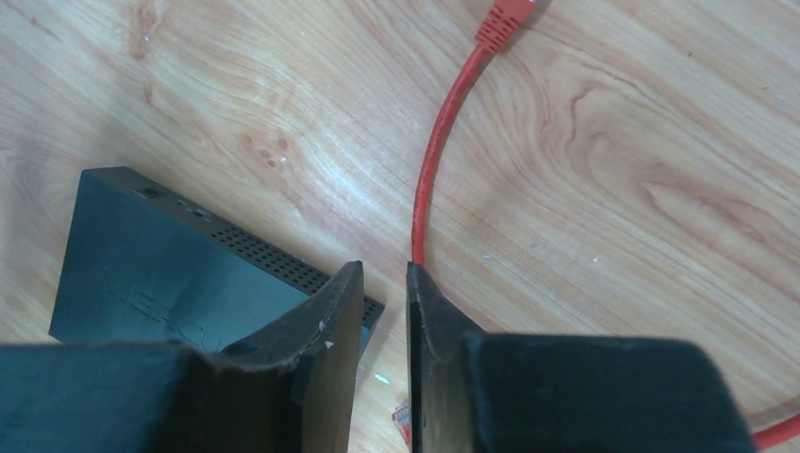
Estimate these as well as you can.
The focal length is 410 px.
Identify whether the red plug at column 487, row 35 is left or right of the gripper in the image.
Looks like right.

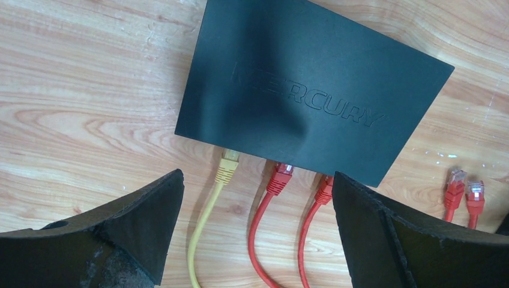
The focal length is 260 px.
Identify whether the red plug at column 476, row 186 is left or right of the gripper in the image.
Looks like right.

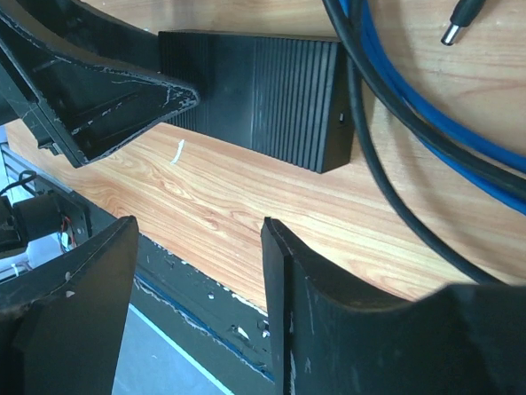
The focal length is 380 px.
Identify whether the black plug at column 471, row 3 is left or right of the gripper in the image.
Looks like right.

